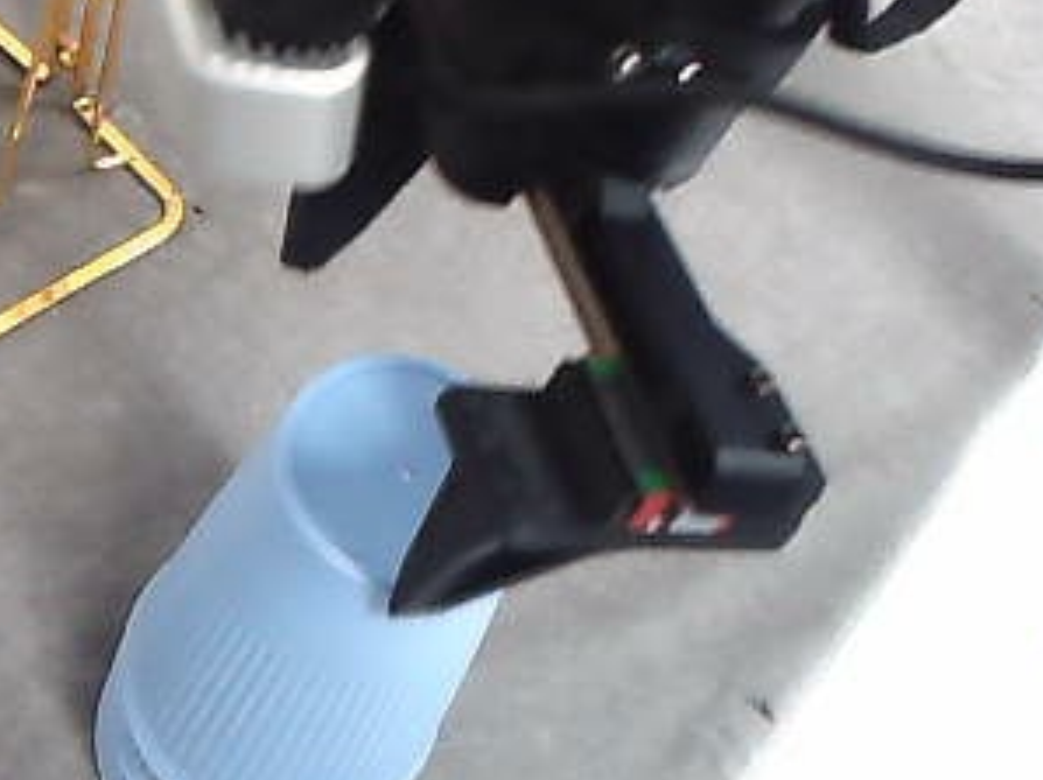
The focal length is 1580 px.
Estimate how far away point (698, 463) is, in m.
0.258
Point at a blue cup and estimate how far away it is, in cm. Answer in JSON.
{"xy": [267, 722], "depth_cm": 34.9}
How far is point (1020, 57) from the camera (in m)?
0.772
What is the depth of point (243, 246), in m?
0.546
